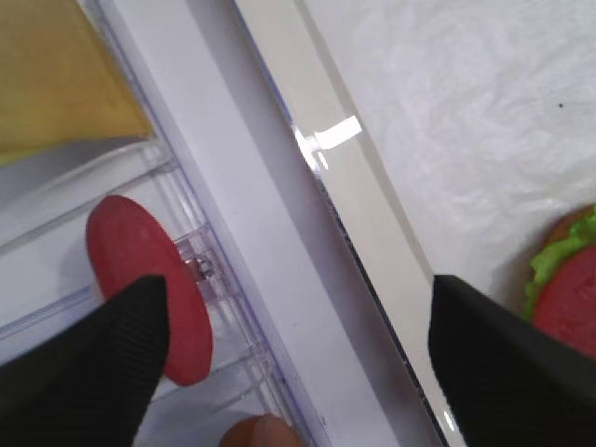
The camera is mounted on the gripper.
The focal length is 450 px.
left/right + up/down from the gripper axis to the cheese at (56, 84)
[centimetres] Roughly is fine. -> Left: 10 cm, up: 5 cm
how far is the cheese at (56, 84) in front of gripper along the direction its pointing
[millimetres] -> 93 mm
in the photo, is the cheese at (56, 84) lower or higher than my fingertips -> Higher
